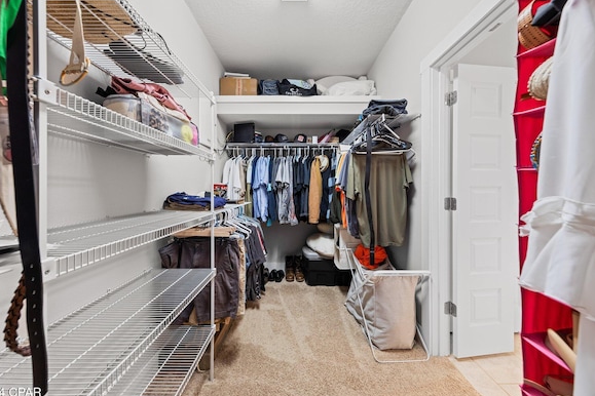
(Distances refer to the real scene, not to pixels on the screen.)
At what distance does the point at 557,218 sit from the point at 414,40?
191 cm

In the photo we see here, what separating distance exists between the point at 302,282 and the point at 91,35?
112 inches

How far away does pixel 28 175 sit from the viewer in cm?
42

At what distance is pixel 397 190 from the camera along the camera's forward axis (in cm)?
197

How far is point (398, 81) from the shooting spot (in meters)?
2.29

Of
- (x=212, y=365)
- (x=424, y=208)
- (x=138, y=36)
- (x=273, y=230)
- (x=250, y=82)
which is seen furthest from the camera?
(x=273, y=230)

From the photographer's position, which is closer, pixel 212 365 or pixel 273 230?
pixel 212 365

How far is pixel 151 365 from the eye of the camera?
1458 millimetres

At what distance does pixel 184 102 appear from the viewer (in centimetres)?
182

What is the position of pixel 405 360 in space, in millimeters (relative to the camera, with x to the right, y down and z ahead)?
(719, 1083, 1710)

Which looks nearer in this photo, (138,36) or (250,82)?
(138,36)

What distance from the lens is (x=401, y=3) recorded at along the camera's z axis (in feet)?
6.52

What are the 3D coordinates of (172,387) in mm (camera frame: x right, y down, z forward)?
(-688, 1037, 1401)

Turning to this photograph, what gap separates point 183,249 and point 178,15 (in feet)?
5.52

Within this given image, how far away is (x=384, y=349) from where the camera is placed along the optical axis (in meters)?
1.81

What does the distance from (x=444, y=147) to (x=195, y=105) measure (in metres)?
1.91

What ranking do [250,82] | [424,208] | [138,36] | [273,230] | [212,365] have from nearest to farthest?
[138,36]
[212,365]
[424,208]
[250,82]
[273,230]

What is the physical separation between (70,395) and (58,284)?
1.21ft

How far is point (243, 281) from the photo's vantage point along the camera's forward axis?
5.52 ft

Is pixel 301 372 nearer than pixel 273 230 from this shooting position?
Yes

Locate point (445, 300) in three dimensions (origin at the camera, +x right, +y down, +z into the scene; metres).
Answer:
(1.03, 0.71, 1.77)

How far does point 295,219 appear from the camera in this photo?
300cm

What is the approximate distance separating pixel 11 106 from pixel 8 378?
2.43 ft
